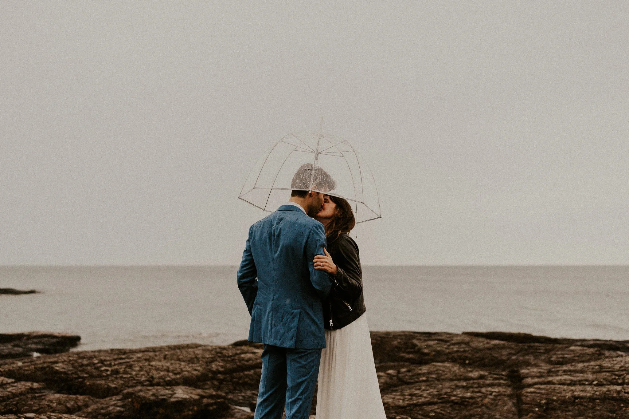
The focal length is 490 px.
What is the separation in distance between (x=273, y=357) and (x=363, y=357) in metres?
0.78

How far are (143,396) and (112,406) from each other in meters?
0.41

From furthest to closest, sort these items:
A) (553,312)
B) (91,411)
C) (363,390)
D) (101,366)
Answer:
1. (553,312)
2. (101,366)
3. (91,411)
4. (363,390)

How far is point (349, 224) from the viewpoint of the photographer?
387cm

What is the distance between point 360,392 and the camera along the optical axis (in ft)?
12.7

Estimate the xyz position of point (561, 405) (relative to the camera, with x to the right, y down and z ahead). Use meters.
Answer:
(3.41, 2.70, 6.71)

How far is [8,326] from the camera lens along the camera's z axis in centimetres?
2936

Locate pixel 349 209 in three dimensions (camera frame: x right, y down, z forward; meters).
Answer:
(0.29, 0.00, 3.92)

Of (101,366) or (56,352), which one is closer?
(101,366)

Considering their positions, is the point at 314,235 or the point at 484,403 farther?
the point at 484,403

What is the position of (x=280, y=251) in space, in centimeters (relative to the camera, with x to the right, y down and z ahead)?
(-24, 29, 336)

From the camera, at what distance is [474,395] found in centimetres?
738

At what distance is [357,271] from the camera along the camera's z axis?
361 centimetres

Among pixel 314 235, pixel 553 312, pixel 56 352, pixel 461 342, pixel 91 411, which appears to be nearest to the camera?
pixel 314 235

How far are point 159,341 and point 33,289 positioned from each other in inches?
2312

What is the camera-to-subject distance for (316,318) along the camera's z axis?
3.40 meters

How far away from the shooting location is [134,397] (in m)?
6.93

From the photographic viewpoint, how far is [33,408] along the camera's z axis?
6668 mm

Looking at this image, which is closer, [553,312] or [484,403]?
[484,403]

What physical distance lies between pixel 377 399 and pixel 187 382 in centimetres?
621

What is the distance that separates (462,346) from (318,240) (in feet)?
33.6

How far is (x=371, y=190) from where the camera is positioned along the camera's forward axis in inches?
160

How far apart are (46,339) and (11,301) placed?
38.9 m
